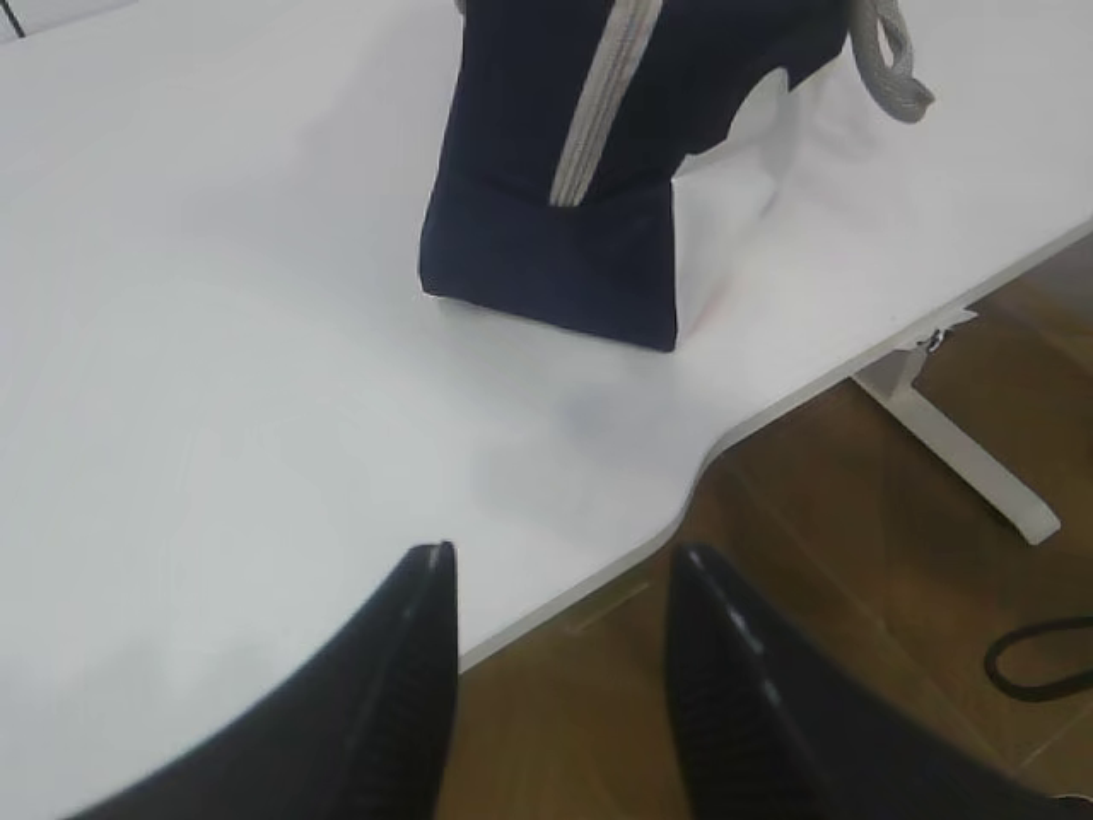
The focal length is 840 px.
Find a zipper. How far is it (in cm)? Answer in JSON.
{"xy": [571, 171], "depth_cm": 33.7}
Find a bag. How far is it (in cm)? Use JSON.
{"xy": [586, 98], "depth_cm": 31.0}
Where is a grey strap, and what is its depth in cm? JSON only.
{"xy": [897, 93], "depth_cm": 35.8}
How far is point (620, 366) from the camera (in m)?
0.420
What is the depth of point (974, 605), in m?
1.019
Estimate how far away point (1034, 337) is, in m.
1.246
